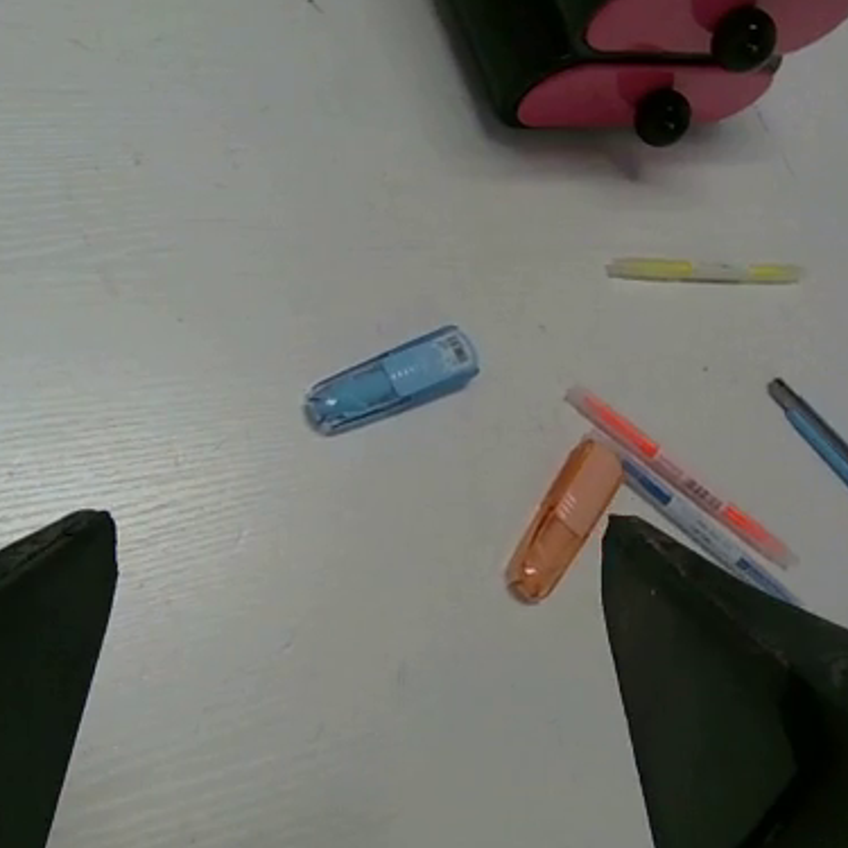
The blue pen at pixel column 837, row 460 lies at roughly 50.5 cm from the camera.
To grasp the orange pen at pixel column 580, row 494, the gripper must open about 2.6 cm.
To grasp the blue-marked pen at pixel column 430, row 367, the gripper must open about 2.5 cm.
